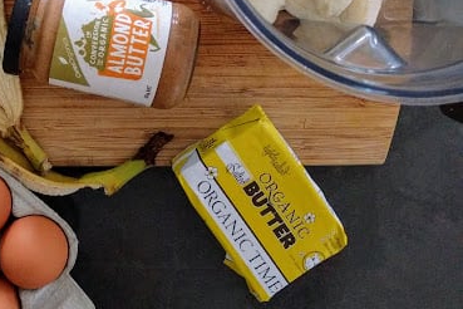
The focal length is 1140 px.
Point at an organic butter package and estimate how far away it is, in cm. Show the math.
Position in the image: (259, 204)
Edges: (213, 133), (304, 271)
Span in pixels = sqrt((304 - 213)^2 + (271 - 133)^2) = 165 px
True span: about 10.3 cm
Depth = focal length * true span / span in pixels = 1140 * 10.3 / 165 = 71.2 cm
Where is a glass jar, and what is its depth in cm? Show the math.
Position in the image: (101, 42)
Edges: (10, 19), (193, 62)
Span in pixels = sqrt((193 - 10)^2 + (62 - 19)^2) = 188 px
True span: about 11.5 cm
Depth = focal length * true span / span in pixels = 1140 * 11.5 / 188 = 69.7 cm
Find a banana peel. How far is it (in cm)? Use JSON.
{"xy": [1, 150], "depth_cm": 73.7}
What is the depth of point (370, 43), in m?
0.659
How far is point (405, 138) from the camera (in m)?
0.789
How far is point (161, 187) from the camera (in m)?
0.781
